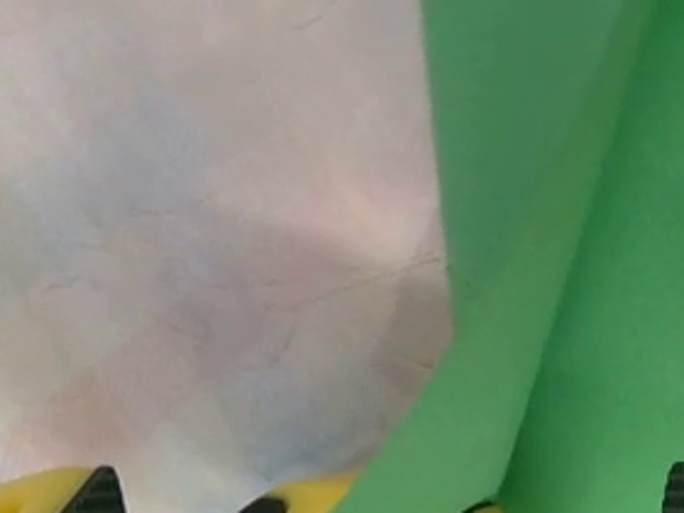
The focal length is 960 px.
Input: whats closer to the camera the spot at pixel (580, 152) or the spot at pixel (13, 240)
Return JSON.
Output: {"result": "spot at pixel (580, 152)"}
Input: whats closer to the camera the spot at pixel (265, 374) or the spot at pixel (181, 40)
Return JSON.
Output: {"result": "spot at pixel (181, 40)"}
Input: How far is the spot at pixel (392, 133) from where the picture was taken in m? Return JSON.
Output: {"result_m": 0.181}
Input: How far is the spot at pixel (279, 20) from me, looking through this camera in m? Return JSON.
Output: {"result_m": 0.183}
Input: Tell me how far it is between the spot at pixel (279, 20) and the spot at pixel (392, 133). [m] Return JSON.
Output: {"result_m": 0.031}
